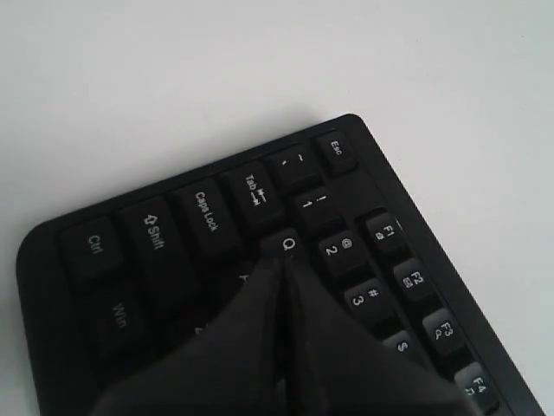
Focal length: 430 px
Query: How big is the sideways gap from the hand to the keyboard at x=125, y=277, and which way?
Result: Left: 0.051 m
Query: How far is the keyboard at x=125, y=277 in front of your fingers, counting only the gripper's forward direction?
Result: ~0.022 m
